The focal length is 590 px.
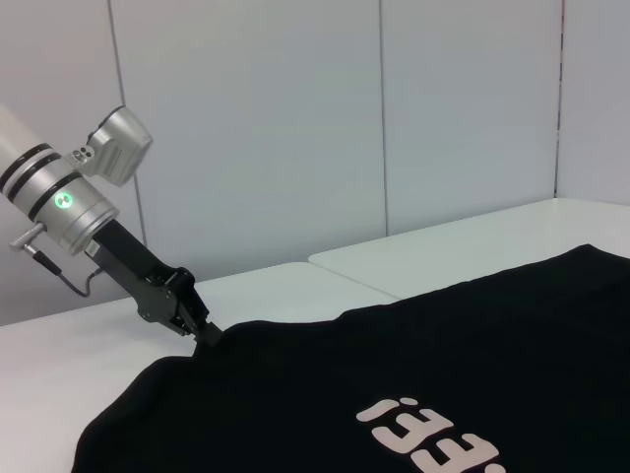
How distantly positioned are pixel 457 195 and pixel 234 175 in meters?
0.410

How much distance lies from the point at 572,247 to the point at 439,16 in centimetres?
41.1

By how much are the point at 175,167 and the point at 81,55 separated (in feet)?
0.573

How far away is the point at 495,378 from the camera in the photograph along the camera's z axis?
19.35 inches

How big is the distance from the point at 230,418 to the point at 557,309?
1.191 ft

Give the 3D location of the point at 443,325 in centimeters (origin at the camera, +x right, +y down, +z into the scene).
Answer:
(12.3, 8.9, 60.1)

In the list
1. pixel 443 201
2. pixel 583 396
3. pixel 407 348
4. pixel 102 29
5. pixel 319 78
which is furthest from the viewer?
pixel 443 201

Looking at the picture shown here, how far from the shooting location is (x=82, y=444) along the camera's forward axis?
1.399 feet

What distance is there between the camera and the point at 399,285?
2.408ft

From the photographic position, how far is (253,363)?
536 mm

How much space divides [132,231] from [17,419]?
0.354 metres

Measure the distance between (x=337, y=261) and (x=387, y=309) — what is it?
8.42 inches

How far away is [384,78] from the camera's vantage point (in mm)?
923

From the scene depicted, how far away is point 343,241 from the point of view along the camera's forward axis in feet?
3.123

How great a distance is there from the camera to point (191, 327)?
56.9 cm

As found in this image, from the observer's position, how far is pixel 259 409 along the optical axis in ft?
1.519

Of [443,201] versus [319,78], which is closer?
[319,78]

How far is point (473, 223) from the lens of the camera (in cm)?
101.9

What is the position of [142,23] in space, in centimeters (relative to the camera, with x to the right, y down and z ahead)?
(-22.3, -26.8, 75.2)

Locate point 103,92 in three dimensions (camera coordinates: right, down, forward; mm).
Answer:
(-270, -181, 748)

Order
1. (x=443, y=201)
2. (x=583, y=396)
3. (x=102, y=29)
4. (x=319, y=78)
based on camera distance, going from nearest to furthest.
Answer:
(x=583, y=396), (x=102, y=29), (x=319, y=78), (x=443, y=201)

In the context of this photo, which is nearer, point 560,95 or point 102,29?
point 102,29
